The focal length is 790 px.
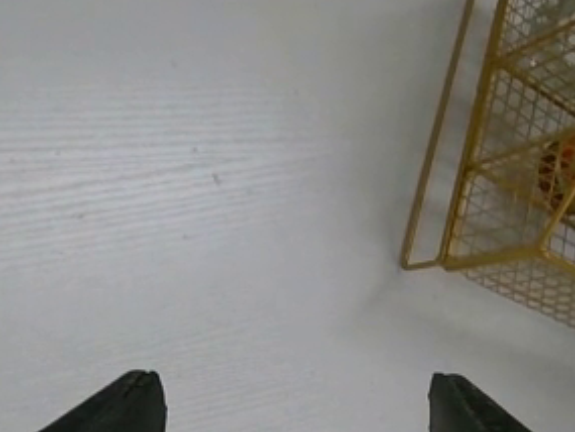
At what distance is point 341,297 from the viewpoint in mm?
473

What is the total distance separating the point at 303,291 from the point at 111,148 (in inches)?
5.27

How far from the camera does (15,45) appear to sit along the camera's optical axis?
40.6 cm

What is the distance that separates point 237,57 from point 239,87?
0.058 feet

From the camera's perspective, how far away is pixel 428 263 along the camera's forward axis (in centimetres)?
47.7

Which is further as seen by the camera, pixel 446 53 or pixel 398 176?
pixel 446 53

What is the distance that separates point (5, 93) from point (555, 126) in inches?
14.21

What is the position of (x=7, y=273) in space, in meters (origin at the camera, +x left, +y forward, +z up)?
(0.135, 0.385, -0.028)

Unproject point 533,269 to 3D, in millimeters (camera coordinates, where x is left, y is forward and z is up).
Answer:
(-175, 551, -38)

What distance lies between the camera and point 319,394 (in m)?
0.46

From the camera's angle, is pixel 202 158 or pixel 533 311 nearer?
pixel 202 158

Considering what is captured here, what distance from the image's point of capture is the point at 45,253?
0.40 meters

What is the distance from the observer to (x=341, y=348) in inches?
18.40

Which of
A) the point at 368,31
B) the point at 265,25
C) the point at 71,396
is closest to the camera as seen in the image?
the point at 71,396

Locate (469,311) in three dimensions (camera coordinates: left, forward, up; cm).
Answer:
(-12.1, 51.8, -6.4)

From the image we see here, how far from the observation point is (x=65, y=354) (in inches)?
15.40

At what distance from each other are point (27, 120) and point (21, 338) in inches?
4.24

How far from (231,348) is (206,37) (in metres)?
0.17

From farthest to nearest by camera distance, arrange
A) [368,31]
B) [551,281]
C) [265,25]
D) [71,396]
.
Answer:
[551,281] → [368,31] → [265,25] → [71,396]

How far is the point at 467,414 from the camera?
112 mm

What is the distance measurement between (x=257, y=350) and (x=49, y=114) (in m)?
0.17

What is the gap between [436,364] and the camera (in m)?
0.50

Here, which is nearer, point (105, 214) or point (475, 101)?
point (105, 214)
